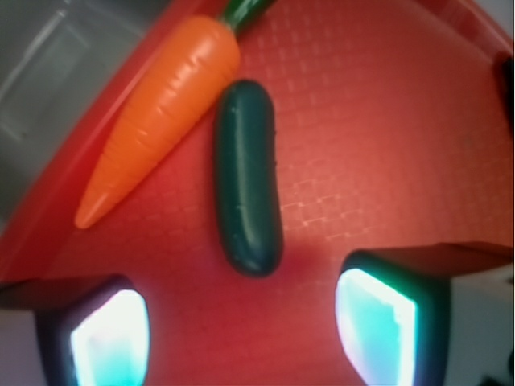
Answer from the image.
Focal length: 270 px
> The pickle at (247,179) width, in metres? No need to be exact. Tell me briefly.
The true width of the pickle at (247,179) is 0.02 metres.
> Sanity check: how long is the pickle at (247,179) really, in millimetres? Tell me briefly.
Physically, the pickle at (247,179) is about 71 millimetres in length.
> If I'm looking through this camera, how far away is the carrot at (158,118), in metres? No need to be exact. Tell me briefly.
The carrot at (158,118) lies at roughly 0.10 metres from the camera.
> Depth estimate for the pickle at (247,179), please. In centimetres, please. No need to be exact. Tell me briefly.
Measured from the camera, the pickle at (247,179) is 9 centimetres away.
